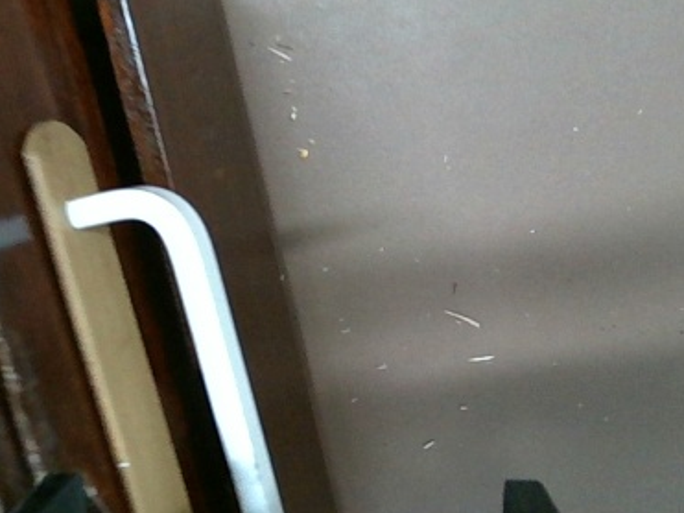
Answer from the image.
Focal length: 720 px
Could you tell me how far apart point 161,298 and the thin pale wood strip near 118,429 really are, in mm?
Around 45 millimeters

what is distance between point 24,493 and the handle near 229,410
Measure in mm.
Around 55 millimeters

Give me the difference in range between point 546,381 and point 104,50, the first being farther. Measure in mm.
Around 113 millimeters

Compute the norm of the vector from point 104,50 to point 443,226. Measure in mm.
Around 167 millimeters

camera to point 590,159 distance pls
Measure in mm.
Around 313 millimeters

How far would I have to move to get from point 590,159 to point 546,381 in a straight line, in mm?
Around 102 millimeters

quick q: the thin pale wood strip near 118,429 under 100 millimeters from the cam?
Nope

Depth comparison between point 266,279 and the handle near 229,410: which is farther?
Point 266,279

